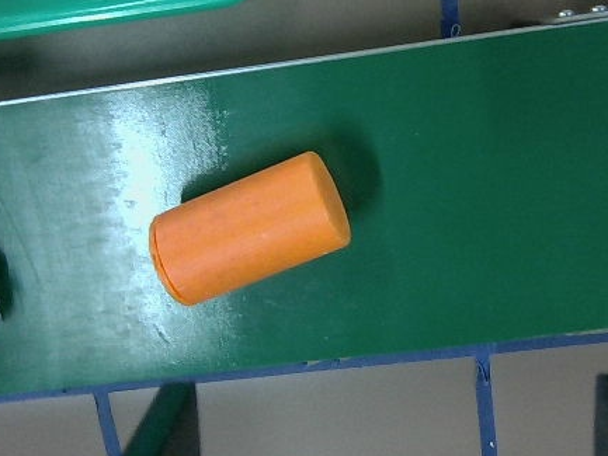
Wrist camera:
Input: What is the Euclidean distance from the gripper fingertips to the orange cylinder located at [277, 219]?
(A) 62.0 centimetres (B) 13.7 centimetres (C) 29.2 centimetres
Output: B
